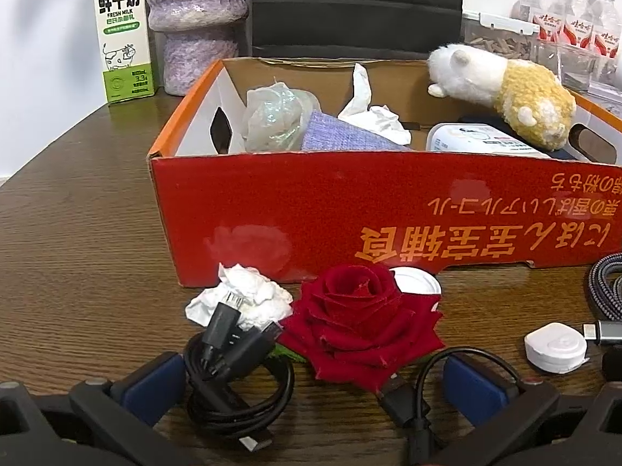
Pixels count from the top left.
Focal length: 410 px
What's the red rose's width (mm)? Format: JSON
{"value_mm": 49}

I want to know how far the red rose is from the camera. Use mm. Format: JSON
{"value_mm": 139}

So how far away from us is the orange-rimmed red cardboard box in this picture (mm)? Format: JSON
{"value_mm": 172}

